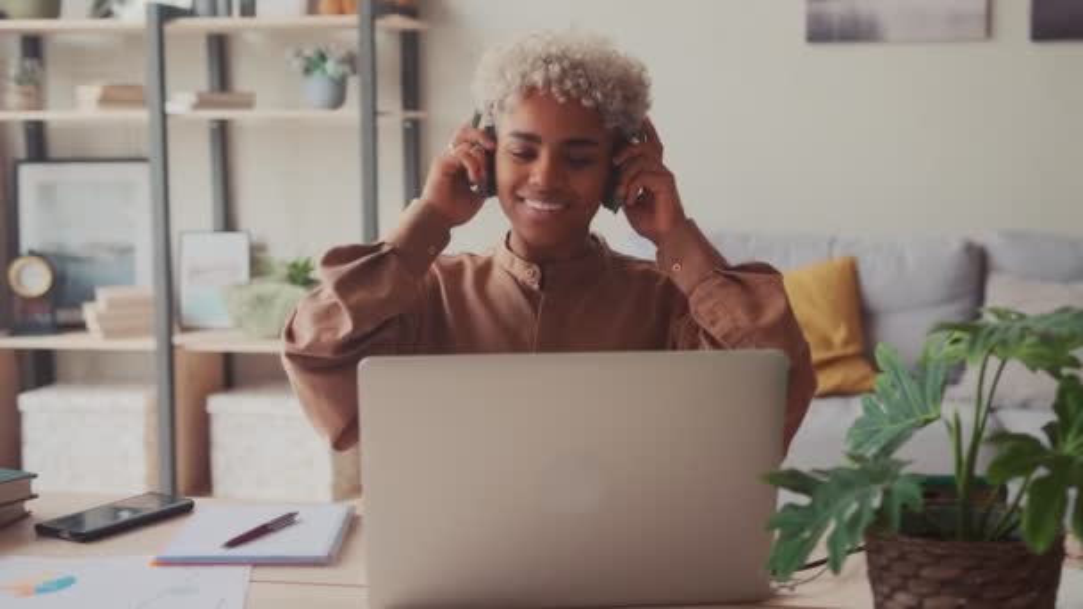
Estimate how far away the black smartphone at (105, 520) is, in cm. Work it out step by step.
Edge pixels: (44, 537), (188, 498)
Physical size across the view ≈ 18.5 cm
Size in pixels = sqrt((188 - 44)^2 + (537 - 498)^2) = 149 px
Focal length ≈ 1220 px
Distance from the camera = focal length * physical size / size in pixels = 1220 * 18.5 / 149 = 151.5 cm
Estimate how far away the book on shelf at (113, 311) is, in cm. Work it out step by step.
Edge pixels: (81, 311), (154, 311)
Physical size across the view ≈ 22.6 cm
Size in pixels = 154 - 81 = 73 px
Distance from the camera = focal length * physical size / size in pixels = 1220 * 22.6 / 73 = 377.7 cm
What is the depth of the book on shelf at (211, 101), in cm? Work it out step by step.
Edge pixels: (166, 102), (255, 100)
Physical size across the view ≈ 26.9 cm
Size in pixels = sqrt((255 - 166)^2 + (102 - 100)^2) = 89 px
Distance from the camera = focal length * physical size / size in pixels = 1220 * 26.9 / 89 = 368.7 cm
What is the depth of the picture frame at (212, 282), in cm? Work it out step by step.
Edge pixels: (213, 231), (213, 328)
Physical size across the view ≈ 31.4 cm
Size in pixels = 328 - 231 = 97 px
Distance from the camera = focal length * physical size / size in pixels = 1220 * 31.4 / 97 = 394.9 cm
